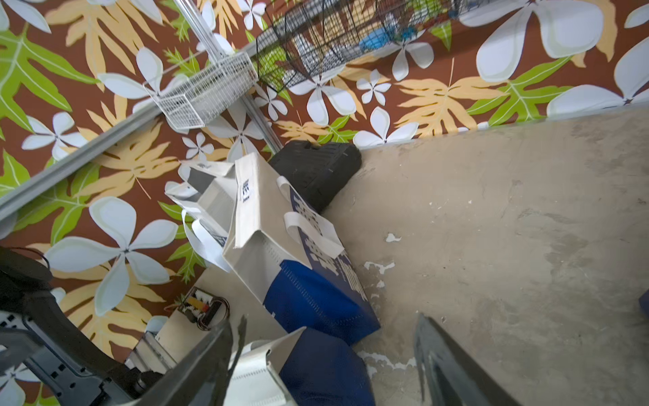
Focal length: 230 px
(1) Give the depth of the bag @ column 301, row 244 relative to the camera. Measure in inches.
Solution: 10.9 in
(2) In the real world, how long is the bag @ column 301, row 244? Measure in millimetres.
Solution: 286 mm
